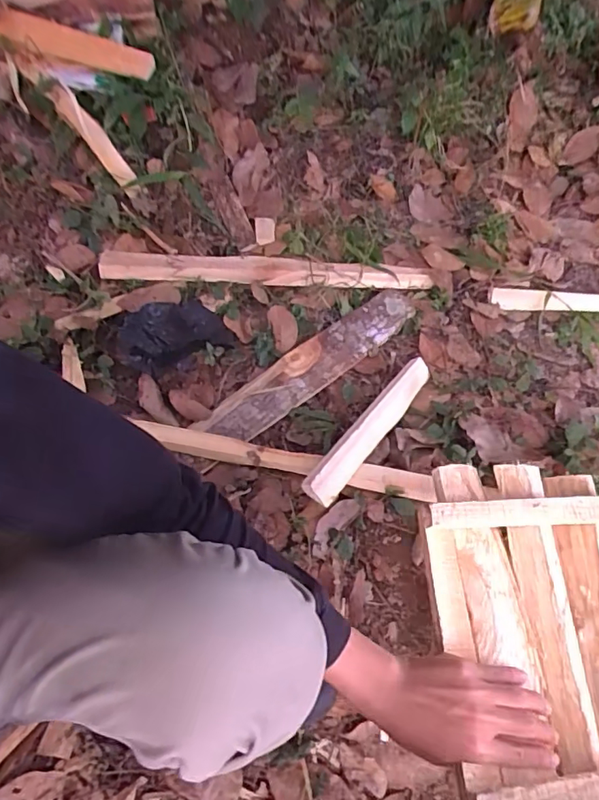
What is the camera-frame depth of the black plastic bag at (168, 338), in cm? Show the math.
Edges: (118, 355), (219, 316)
Actual span across the view ≈ 19.4 cm
Span in the image = √((219 - 118)² + (355 - 316)²) = 108 px
Focal length ≈ 530 px
Depth = focal length × actual span / span in the image = 530 × 19.4 / 108 = 95.2 cm
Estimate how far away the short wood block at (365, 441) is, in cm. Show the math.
Edges: (424, 362), (312, 499)
Actual span across the view ≈ 30.1 cm
Span in the image = √((424 - 312)² + (499 - 362)²) = 177 px
Depth = focal length × actual span / span in the image = 530 × 30.1 / 177 = 90.1 cm
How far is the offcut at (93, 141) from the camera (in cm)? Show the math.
Edges: (51, 87), (138, 190)
Actual span across the view ≈ 27.0 cm
Span in the image = √((138 - 51)² + (190 - 87)²) = 135 px
Depth = focal length × actual span / span in the image = 530 × 27.0 / 135 = 106.0 cm
